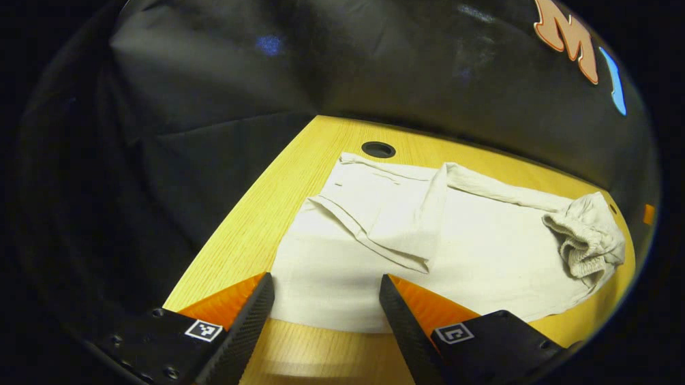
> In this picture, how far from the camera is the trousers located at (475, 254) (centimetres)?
18 centimetres.
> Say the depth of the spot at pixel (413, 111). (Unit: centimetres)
36 centimetres.
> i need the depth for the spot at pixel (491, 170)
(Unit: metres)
0.33 metres.
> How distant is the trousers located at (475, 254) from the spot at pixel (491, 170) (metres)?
0.24 metres.
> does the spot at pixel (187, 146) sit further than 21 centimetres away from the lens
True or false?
True.
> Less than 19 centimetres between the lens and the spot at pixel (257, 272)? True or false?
True.
